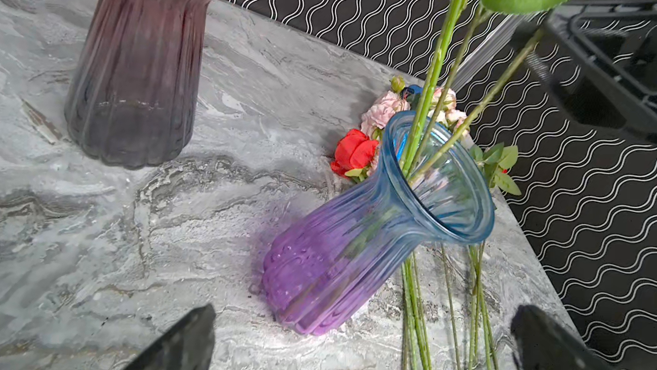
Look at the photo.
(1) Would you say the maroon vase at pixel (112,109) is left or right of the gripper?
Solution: Left
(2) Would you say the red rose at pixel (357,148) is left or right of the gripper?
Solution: Left
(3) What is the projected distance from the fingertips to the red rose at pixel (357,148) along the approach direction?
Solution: 35.4 centimeters
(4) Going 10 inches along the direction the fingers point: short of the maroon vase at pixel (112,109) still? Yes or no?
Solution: No
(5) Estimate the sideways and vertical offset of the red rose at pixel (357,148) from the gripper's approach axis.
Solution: Left 1.6 centimeters, down 11.9 centimeters
